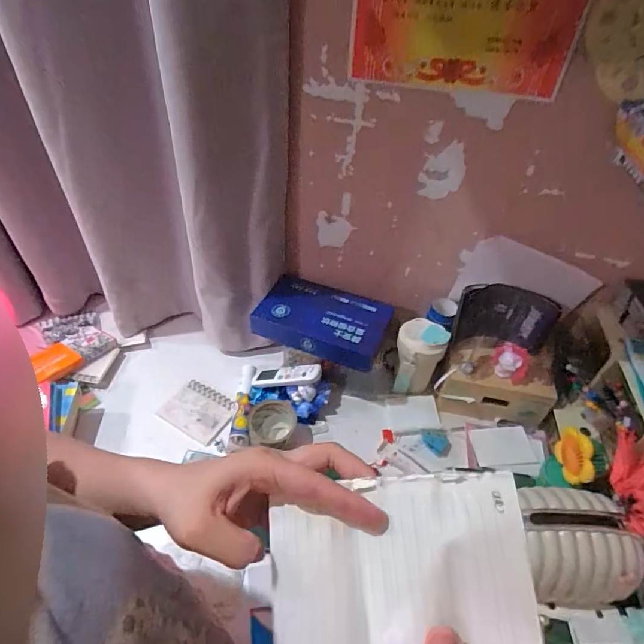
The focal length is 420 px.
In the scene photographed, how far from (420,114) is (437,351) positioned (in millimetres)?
385

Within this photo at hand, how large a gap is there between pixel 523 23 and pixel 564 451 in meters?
0.585

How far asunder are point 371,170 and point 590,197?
352 mm

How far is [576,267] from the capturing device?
731 mm

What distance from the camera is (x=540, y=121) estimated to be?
60.5 centimetres

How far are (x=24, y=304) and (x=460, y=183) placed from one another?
2.990 feet

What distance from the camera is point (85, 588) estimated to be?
23.6 centimetres

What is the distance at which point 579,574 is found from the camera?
563mm

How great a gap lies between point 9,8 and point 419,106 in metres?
0.543

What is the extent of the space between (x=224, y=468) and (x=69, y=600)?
103mm

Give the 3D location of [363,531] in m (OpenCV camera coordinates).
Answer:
(0.027, 0.136, 0.275)

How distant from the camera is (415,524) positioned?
0.266m

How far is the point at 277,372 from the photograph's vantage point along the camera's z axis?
81.5 cm

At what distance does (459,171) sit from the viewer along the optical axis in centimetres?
66.7

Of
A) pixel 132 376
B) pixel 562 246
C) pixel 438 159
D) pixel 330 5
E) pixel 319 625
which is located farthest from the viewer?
pixel 132 376

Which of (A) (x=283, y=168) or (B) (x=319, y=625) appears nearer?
(B) (x=319, y=625)

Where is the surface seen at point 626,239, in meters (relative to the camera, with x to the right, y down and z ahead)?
(0.497, -0.134, 0.692)

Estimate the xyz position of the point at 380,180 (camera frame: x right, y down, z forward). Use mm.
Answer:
(97, -235, 702)

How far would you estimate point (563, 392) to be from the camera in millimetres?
764

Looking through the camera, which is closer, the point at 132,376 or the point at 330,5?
the point at 330,5

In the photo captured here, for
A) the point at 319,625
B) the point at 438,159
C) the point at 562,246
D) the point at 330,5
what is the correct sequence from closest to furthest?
the point at 319,625
the point at 330,5
the point at 438,159
the point at 562,246

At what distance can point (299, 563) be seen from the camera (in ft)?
0.911

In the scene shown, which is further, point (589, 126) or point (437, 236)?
point (437, 236)
